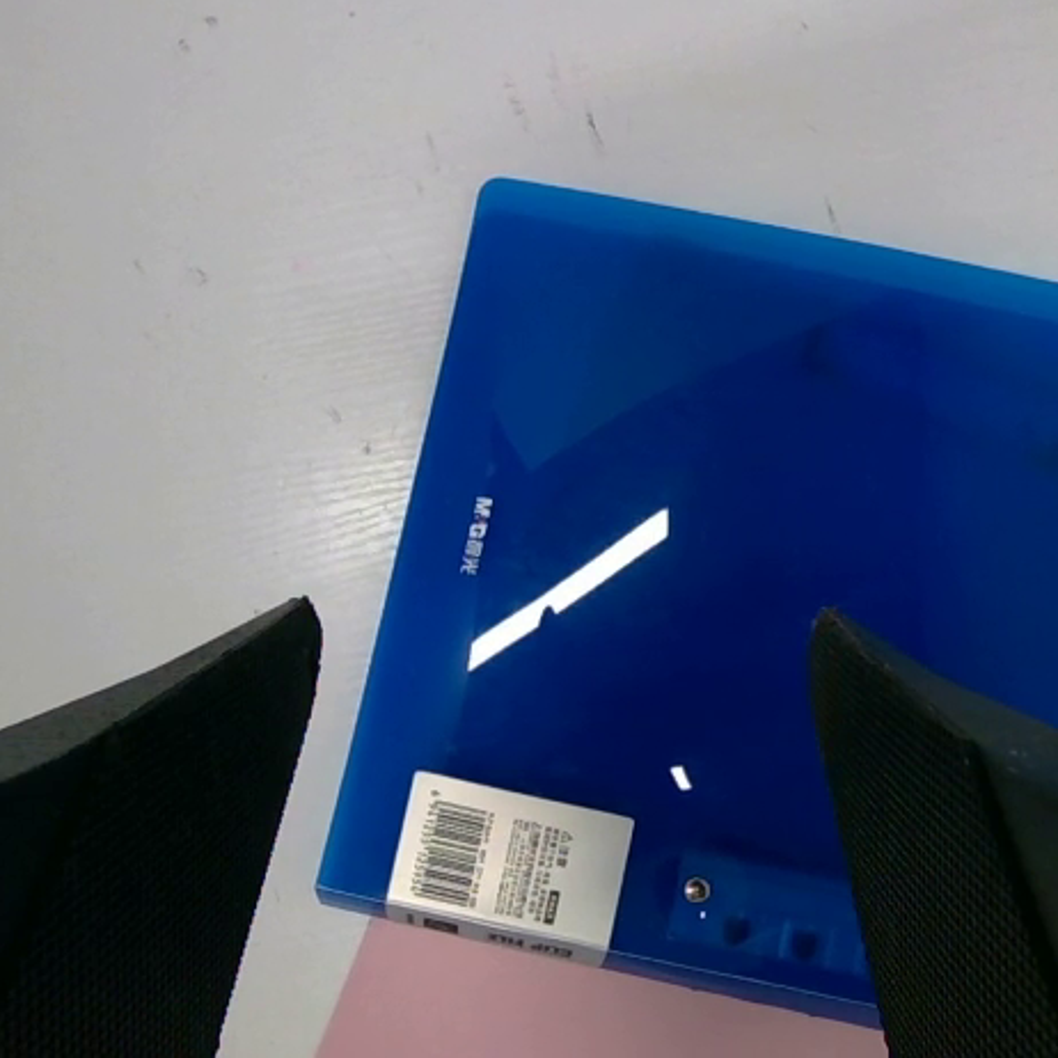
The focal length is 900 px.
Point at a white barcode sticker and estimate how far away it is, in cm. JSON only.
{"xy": [495, 864], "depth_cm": 27.6}
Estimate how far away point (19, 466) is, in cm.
29.8
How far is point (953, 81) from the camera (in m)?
0.30
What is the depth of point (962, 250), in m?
0.30
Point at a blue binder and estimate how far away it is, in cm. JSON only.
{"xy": [715, 429], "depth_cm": 29.1}
